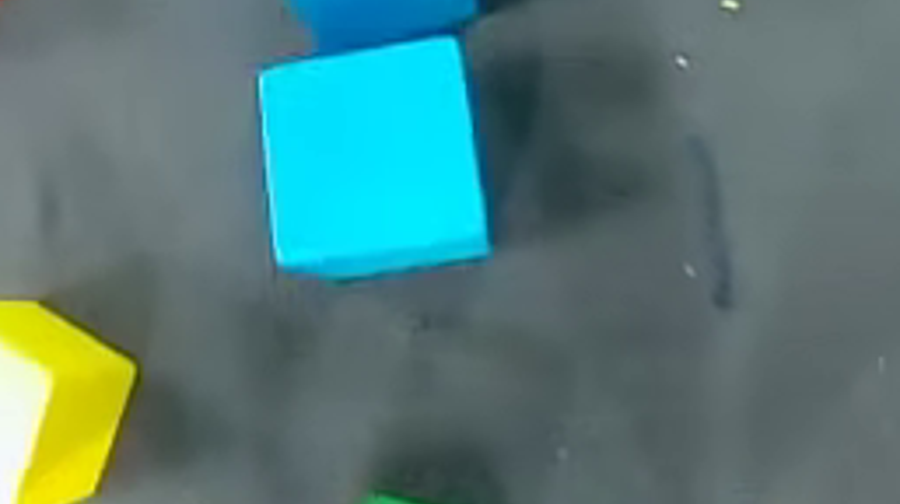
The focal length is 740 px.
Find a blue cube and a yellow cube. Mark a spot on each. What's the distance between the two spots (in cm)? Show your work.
Blue cube: pixel (369, 134), depth: about 10.2 cm
Yellow cube: pixel (19, 397), depth: about 9.9 cm
Difference in the image plane: about 6.9 cm
Depth difference = 10.2 - 9.9 = 0.3 cm
Distance = sqrt(difference in the image plane^2 + depth difference^2) = sqrt(6.9^2 + 0.3^2) = 6.9 cm
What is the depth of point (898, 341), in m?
0.13
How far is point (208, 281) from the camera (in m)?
0.13
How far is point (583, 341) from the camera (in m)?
0.13
